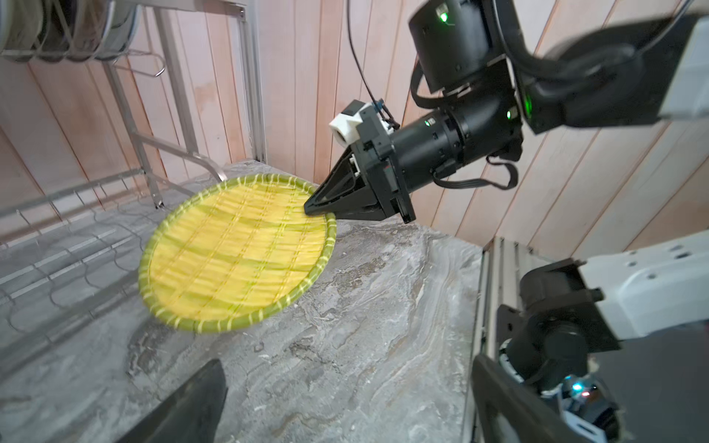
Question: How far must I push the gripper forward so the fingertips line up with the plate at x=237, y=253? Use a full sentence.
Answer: Depth-wise, along the approach, the plate at x=237, y=253 lies in front of the fingers by 13.2 cm.

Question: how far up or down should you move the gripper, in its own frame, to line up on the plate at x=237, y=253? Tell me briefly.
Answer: Move the gripper 3.7 cm down.

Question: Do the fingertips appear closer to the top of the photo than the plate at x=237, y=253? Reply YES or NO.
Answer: NO.

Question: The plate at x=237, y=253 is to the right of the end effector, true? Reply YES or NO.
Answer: NO

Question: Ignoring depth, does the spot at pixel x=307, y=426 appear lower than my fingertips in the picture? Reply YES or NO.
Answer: YES.

